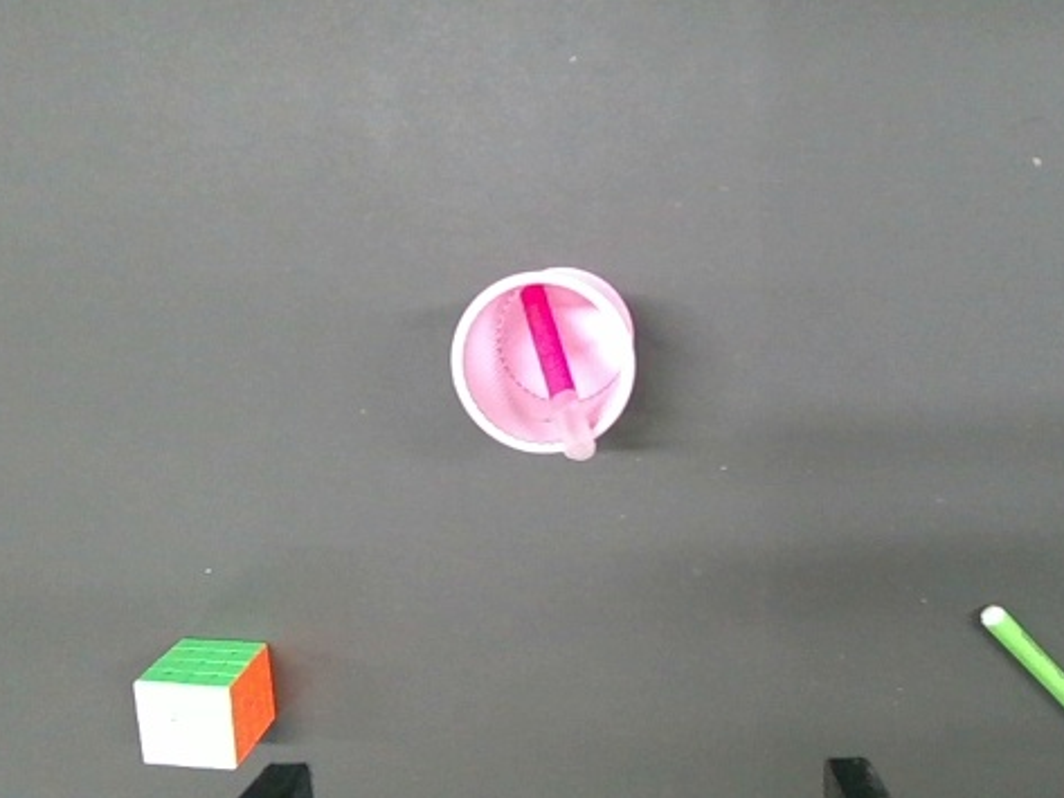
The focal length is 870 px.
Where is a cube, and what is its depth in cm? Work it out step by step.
Location: (203, 702)
Edge pixels: (136, 704), (275, 704)
Apparent span = 275 − 136 = 139 px
True span ≈ 8.7 cm
Depth = focal length × true span ÷ apparent span = 870 × 8.7 ÷ 139 = 54.5 cm
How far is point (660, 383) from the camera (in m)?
0.529
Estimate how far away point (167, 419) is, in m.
0.550
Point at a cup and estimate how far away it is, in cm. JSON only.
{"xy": [493, 390], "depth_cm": 47.9}
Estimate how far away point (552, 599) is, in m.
0.576
